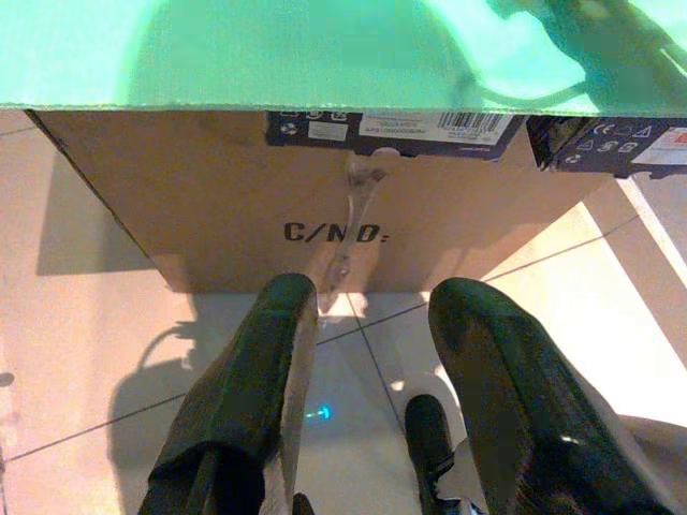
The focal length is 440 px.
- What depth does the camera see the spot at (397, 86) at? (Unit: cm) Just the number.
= 19.1
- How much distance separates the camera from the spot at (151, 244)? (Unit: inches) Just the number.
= 18.0
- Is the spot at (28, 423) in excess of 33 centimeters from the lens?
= Yes.
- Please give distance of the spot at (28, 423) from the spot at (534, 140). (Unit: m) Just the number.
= 0.708
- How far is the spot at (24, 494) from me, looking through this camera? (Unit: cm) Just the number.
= 57.4
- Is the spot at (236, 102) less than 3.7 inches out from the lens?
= No.
